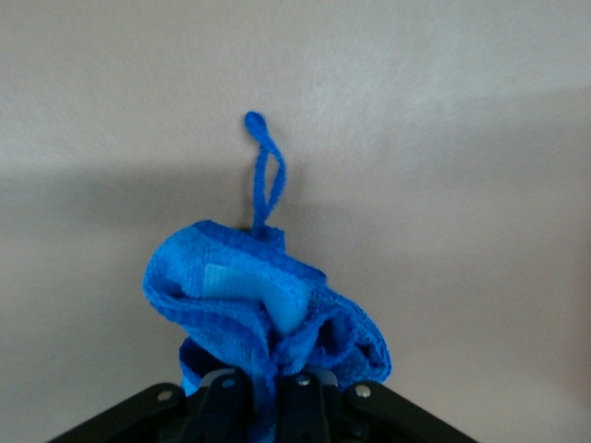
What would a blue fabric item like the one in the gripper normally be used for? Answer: Wiping or drying things
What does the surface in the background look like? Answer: It is a plain, smooth beige-grey surface with soft shadows across it.
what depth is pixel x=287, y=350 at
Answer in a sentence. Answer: In camera coordinates, pixel x=287, y=350 has a depth of 11.5 cm.
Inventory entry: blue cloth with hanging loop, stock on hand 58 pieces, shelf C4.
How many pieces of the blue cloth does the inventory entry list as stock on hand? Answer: The entry lists 58 pieces in stock.
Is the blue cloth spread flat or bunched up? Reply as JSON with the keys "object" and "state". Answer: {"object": "blue cloth", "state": "bunched up"}
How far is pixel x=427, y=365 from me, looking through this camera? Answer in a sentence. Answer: The depth of pixel x=427, y=365 is 19.1 cm.
